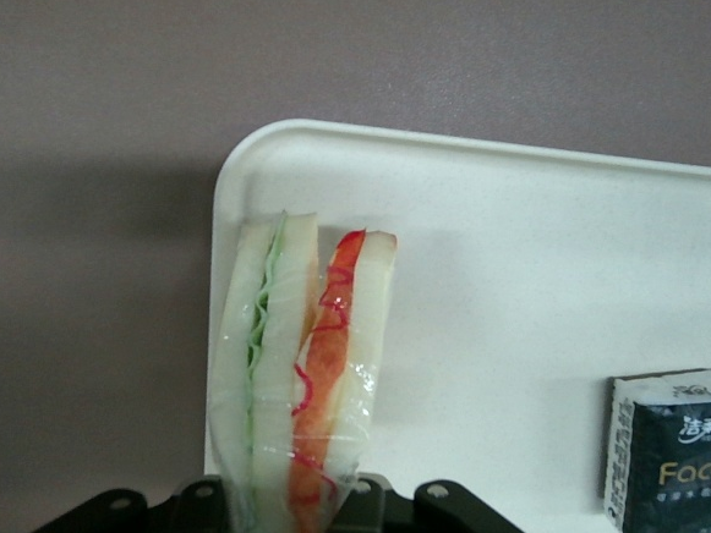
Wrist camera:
Is the spot at column 227, row 435 less than 20 cm away from where the picture was taken? (Y/N)
Y
From the camera, how far is the spot at column 709, row 77? Round it.
Measured from the camera, the spot at column 709, row 77 is 19 cm away.
How far away does the tray at column 508, row 273 sit from the point where this was shot? Round it.
The estimated depth of the tray at column 508, row 273 from the camera is 21 cm.
Check which of the spot at column 627, row 78 and the spot at column 108, row 487 is farther from the camera.
Seen from the camera, of the spot at column 627, row 78 and the spot at column 108, row 487 the further one is the spot at column 108, row 487.
what depth is the spot at column 649, row 146 at
Round it.
In camera coordinates, the spot at column 649, row 146 has a depth of 20 cm.
